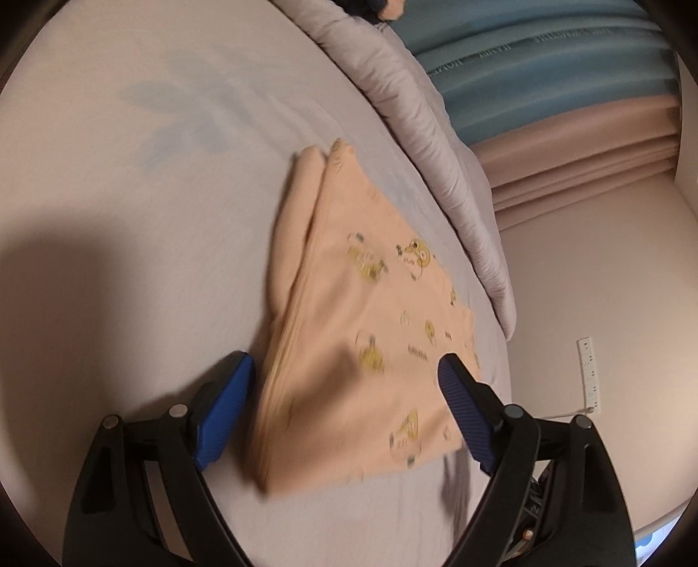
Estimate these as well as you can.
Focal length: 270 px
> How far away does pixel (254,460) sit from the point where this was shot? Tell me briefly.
Pixel (254,460) lies at roughly 8.3 centimeters from the camera.
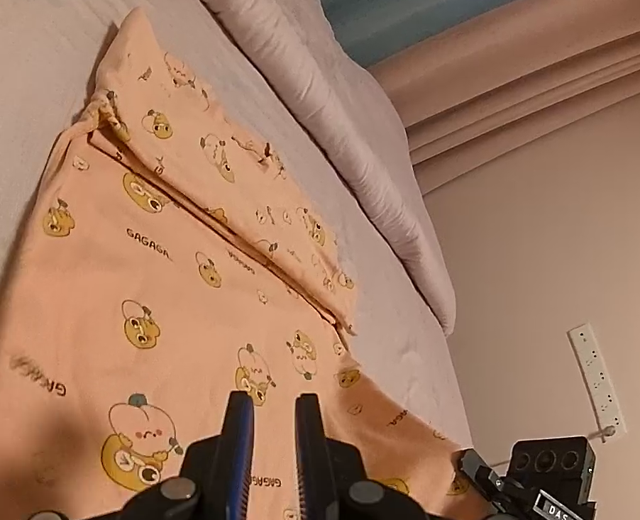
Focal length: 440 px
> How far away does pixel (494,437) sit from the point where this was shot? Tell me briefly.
Pixel (494,437) lies at roughly 125.1 centimeters from the camera.
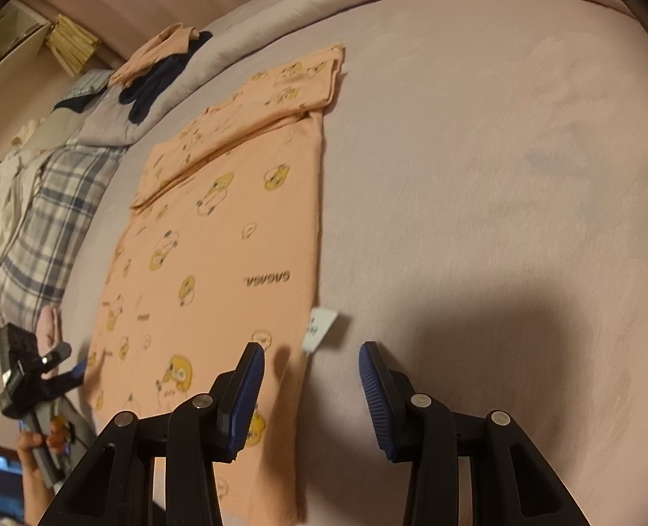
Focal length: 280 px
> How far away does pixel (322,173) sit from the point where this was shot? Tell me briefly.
Pixel (322,173) lies at roughly 17.3 centimeters from the camera.
